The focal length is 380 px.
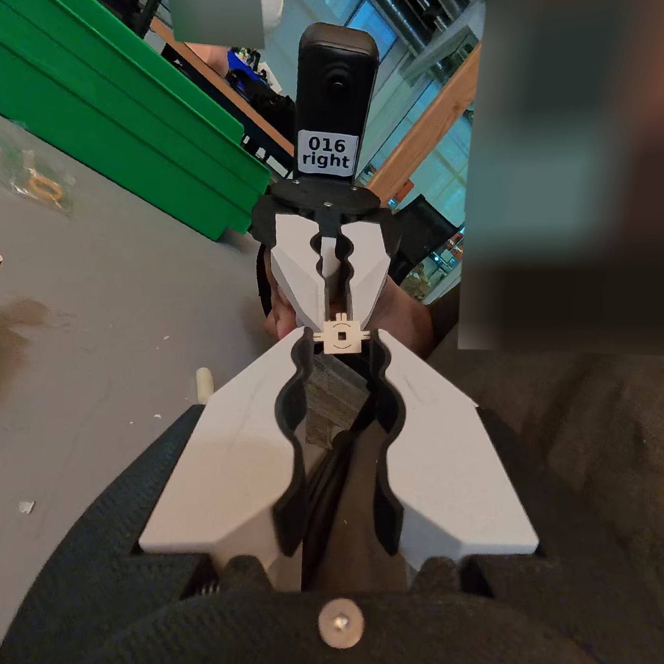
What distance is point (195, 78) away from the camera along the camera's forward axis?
59.35 inches

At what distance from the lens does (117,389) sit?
20.0cm

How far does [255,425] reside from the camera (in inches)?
3.41

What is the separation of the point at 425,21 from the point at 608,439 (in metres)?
6.287

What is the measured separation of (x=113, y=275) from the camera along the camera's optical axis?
275mm

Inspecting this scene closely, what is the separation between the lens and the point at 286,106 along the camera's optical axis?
144.0 centimetres

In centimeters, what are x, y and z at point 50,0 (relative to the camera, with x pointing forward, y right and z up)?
(30.6, -20.2, 23.7)

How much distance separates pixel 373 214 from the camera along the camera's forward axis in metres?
0.253

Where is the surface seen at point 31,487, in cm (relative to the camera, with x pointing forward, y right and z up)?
(14.0, -11.0, -5.8)

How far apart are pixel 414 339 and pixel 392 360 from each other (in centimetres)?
27.8

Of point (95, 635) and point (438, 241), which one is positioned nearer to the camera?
point (95, 635)

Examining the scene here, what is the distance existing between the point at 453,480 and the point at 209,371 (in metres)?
0.202

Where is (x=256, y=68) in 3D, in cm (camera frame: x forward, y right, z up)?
(228.3, -41.4, 145.6)

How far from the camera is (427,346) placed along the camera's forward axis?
0.393 metres

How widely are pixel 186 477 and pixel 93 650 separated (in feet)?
0.095

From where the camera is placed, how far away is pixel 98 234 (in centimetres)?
30.1

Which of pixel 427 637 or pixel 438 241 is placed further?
pixel 438 241

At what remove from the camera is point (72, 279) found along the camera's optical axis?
24.4cm

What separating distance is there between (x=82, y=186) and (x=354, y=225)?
256 mm

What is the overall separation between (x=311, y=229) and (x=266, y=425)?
0.157 metres
